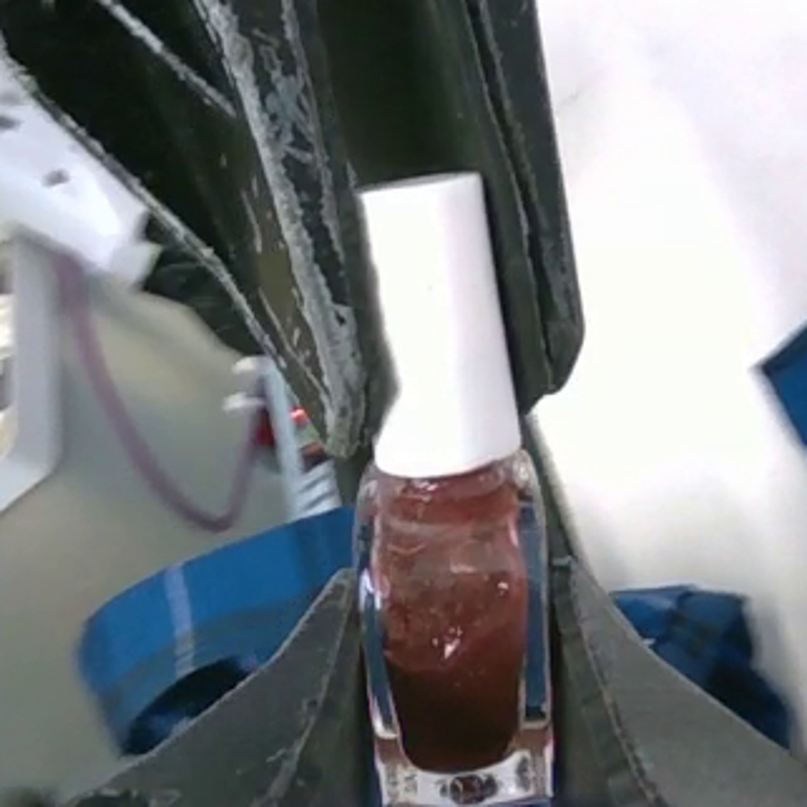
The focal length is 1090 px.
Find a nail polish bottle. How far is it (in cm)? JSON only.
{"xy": [451, 514], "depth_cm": 11.4}
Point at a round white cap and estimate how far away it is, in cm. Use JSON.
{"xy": [451, 426], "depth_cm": 11.4}
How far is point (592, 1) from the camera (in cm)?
54.2
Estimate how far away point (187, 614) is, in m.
0.323
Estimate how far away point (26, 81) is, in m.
0.138
